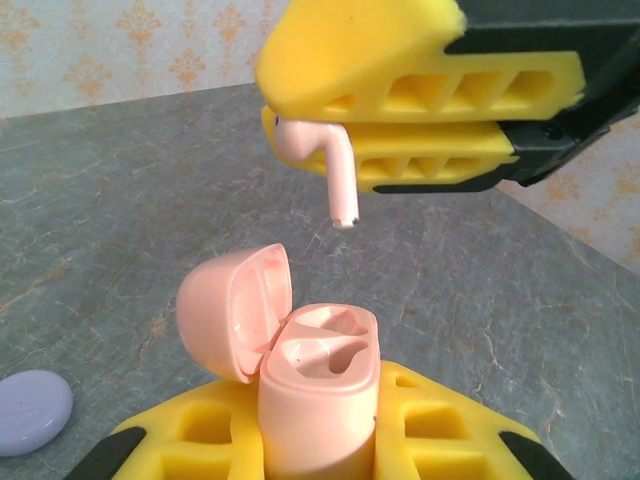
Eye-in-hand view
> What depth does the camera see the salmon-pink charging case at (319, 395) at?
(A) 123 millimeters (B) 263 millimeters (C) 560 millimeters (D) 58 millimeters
D
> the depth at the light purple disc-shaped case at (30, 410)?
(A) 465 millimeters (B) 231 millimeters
B
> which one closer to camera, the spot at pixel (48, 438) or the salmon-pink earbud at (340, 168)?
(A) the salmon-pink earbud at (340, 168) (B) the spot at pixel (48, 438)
A
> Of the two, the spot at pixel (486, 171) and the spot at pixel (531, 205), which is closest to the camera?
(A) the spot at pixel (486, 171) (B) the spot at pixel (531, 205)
A
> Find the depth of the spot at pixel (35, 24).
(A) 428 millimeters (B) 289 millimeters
A
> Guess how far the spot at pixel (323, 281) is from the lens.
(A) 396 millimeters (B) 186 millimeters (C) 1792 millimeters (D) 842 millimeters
A
